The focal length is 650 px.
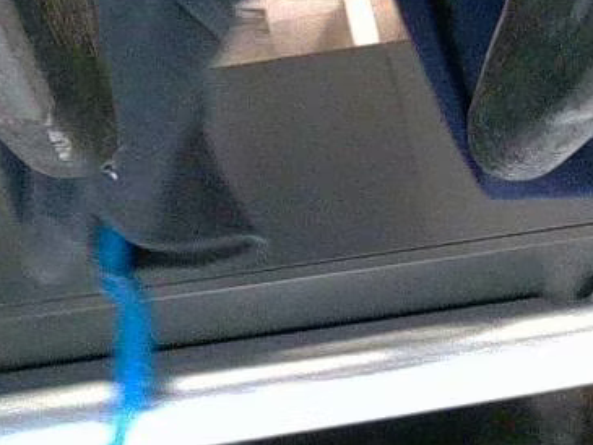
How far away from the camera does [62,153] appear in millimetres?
85

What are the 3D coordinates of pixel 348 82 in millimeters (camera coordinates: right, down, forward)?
(67, -183, 846)

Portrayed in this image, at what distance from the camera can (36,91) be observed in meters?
0.070

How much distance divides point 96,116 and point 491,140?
59 millimetres

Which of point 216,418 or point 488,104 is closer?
point 488,104

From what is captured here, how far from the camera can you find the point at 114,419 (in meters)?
0.144

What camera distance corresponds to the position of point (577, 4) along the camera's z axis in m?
0.070

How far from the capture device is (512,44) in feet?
0.286

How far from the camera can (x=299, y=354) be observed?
0.146m

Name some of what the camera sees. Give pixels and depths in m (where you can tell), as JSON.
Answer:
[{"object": "rail", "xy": [411, 354], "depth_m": 0.139}, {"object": "blue hook", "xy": [121, 348]}, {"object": "black garment", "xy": [143, 5]}]

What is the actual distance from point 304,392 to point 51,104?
0.087m

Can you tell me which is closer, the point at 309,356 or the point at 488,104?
the point at 488,104

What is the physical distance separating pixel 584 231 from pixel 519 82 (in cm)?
69.6

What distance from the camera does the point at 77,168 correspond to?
0.298 ft

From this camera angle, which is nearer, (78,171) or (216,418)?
(78,171)

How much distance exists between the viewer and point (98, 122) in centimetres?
8.9

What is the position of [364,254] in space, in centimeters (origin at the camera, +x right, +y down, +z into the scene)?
(7.5, 3.5, 72.2)
